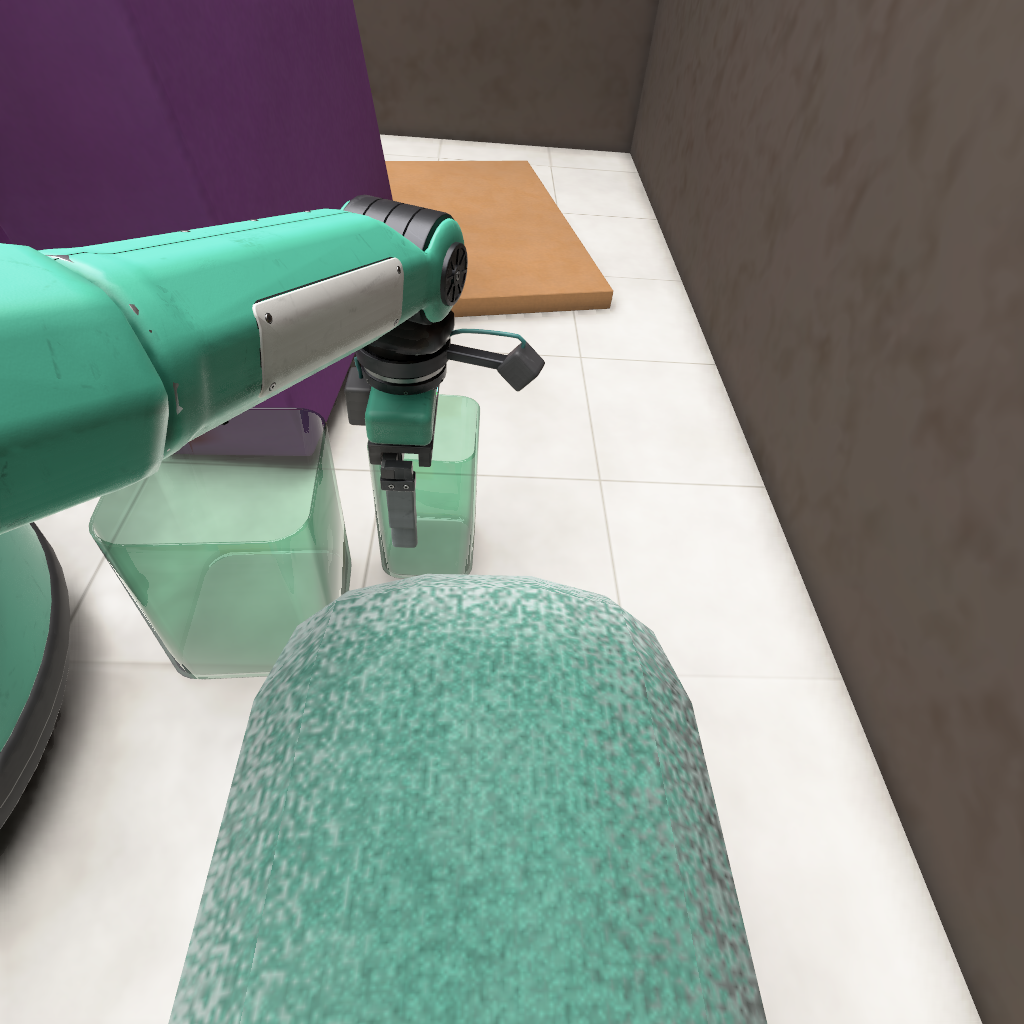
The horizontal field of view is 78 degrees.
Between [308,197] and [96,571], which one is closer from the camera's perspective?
[96,571]

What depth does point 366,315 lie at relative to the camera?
0.33 m

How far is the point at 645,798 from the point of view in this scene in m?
0.25

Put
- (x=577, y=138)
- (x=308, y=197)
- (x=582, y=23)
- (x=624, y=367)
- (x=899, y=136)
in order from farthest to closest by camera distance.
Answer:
1. (x=577, y=138)
2. (x=582, y=23)
3. (x=624, y=367)
4. (x=308, y=197)
5. (x=899, y=136)

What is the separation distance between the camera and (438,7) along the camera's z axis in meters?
1.46

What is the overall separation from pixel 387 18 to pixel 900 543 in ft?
5.30

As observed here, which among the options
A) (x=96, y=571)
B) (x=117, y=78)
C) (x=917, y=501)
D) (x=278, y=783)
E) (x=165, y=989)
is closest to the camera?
(x=278, y=783)

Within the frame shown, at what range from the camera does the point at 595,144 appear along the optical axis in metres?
1.68

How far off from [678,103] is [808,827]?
1324mm

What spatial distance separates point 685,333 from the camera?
1.09 metres

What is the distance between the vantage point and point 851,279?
66.3cm

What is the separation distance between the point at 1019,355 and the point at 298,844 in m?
0.55

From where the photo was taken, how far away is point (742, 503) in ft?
2.68

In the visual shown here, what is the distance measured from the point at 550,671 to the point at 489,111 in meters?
1.73

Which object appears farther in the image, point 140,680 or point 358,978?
point 140,680

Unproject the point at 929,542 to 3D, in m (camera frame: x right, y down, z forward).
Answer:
(0.352, 0.026, 0.536)

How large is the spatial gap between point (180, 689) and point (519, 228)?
3.366 feet

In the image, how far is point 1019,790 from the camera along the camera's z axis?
44.1 cm

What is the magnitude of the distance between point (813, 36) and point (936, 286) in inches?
17.19

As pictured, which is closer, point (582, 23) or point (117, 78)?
point (117, 78)

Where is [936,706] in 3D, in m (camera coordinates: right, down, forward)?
(0.348, 0.159, 0.521)

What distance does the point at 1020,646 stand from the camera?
444 mm

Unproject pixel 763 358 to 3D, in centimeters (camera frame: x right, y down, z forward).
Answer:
(34.0, -20.8, 86.0)
